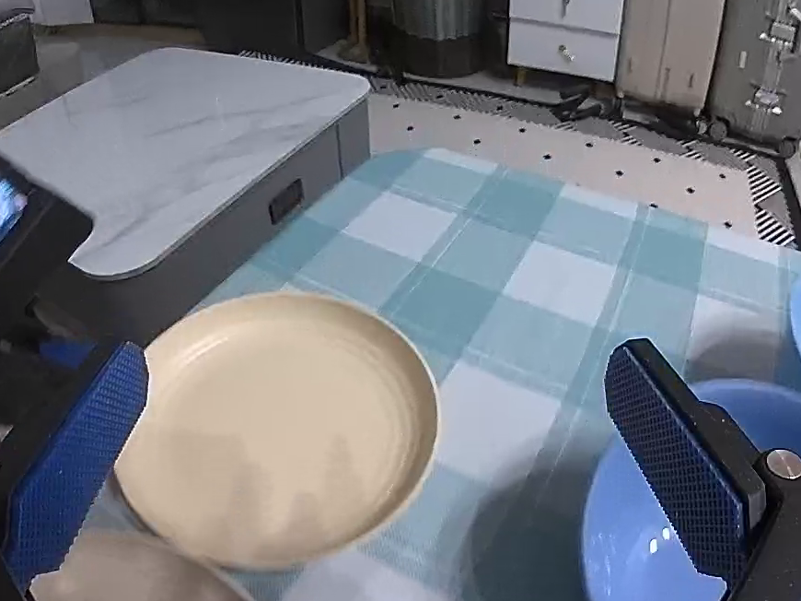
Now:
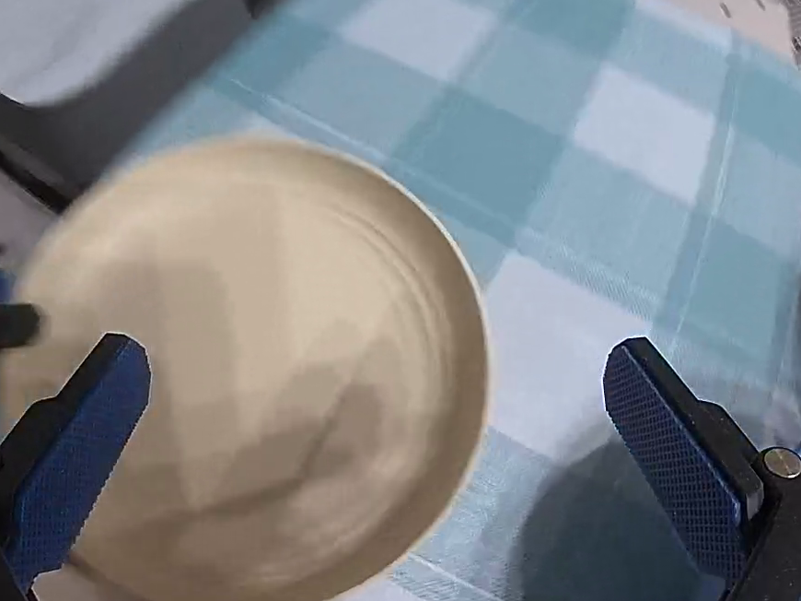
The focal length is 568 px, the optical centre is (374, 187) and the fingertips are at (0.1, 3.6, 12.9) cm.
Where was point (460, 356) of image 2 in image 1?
[423, 418]
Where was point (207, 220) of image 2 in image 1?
[244, 348]
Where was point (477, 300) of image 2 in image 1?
[432, 382]
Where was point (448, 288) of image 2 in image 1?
[415, 378]
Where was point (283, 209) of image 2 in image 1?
[299, 339]
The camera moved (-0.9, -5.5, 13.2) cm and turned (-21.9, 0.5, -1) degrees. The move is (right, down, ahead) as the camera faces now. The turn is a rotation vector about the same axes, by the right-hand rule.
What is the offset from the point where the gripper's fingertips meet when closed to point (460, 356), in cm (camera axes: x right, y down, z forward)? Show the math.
In image 1: (423, 418)
Lens distortion: too large to triangulate
Depth by eye ≈ 20.7 cm
Right of the camera ≈ 3.3 cm
Down from the camera ≈ 6.4 cm
Offset = (right, down, depth) − fingertips = (3.3, 6.4, 20.7) − (0.1, 3.6, 12.9) = (3.2, 2.8, 7.8) cm
Between the fingers? no
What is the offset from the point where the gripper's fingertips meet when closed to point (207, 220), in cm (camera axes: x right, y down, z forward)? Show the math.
In image 1: (244, 348)
Lens distortion: too large to triangulate
Depth by eye ≈ 23.9 cm
Right of the camera ≈ -7.3 cm
Down from the camera ≈ 1.5 cm
Offset = (right, down, depth) − fingertips = (-7.3, 1.5, 23.9) − (0.1, 3.6, 12.9) = (-7.4, -2.1, 11.0) cm
Between the fingers? no
